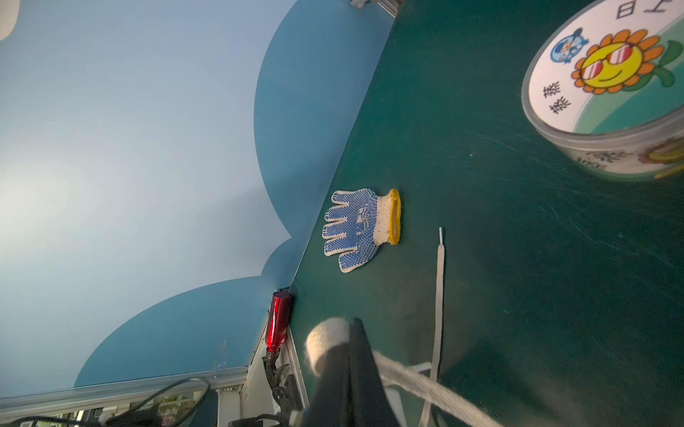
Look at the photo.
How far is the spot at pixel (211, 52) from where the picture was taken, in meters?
0.422

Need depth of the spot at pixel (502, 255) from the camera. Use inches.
9.0

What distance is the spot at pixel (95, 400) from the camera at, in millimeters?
562

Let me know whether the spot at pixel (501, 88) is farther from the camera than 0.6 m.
no

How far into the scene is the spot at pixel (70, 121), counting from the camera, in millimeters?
385

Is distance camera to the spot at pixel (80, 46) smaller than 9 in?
no

